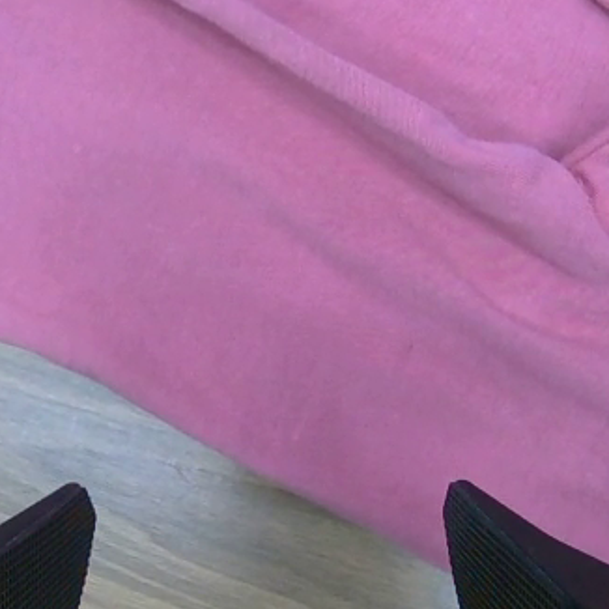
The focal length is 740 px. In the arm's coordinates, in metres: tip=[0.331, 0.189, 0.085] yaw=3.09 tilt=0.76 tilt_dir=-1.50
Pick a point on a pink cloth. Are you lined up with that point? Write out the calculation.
Pink cloth: pixel (253, 176)
Spot straight below the gripper: (301, 447)
Error right in the image ≈ -0.011 m
Error up in the image ≈ 0.074 m
Image right, in the arm's axes = (cos(yaw), sin(yaw)) = (cos(3.09), sin(3.09)) = (-0.999, 0.052)
Image up, in the arm's axes = (-sin(yaw), cos(yaw)) = (-0.052, -0.999)
Move = error right × image right + error up × image up = -0.011 × (-0.999, 0.052) + 0.074 × (-0.052, -0.999) = (0.007, -0.074) m
Target = tip + move = (0.331, 0.189) + (0.007, -0.074) = (0.338, 0.115) m
Length of the move = √(0.007² + (-0.074)²) = 0.074 m
Lined up (within 0.02 m)? 0.074 ≥ 0.02, so no
